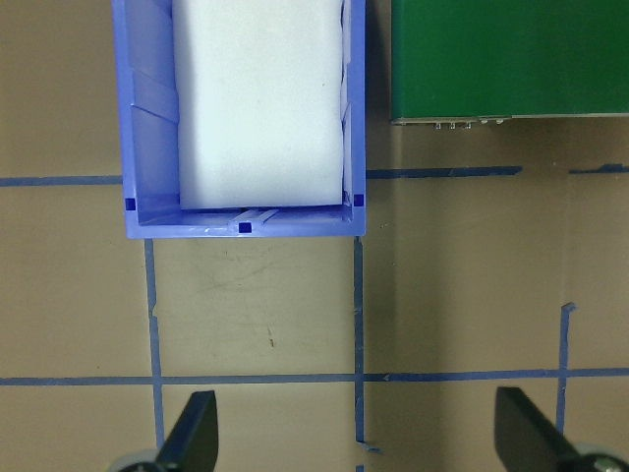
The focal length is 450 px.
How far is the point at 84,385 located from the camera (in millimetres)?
549

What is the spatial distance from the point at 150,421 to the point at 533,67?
0.571 metres

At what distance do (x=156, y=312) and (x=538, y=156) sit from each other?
0.469 m

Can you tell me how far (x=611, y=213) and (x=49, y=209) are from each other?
0.638 metres

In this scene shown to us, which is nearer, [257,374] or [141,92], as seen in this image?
[141,92]

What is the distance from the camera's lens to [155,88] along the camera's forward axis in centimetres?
41.6

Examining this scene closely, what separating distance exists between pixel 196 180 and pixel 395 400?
1.122ft

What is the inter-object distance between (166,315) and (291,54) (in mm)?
325

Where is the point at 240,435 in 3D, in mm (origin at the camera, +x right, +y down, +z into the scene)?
(-95, 241, 551)

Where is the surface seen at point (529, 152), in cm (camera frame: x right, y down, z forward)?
(23.2, -9.2, 50.1)

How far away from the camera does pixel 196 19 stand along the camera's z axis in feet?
1.507

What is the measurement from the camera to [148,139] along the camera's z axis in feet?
1.324

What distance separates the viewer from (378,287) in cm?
52.4

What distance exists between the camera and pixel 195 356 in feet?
1.773

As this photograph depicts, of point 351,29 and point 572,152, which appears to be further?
point 572,152

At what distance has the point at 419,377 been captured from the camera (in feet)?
1.760

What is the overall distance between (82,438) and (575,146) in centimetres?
67.3

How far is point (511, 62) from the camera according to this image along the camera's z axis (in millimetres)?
423

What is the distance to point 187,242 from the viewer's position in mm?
524

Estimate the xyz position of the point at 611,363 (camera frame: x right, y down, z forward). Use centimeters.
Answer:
(34.2, 14.8, 52.9)

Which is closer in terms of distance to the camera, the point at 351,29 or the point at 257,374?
the point at 351,29
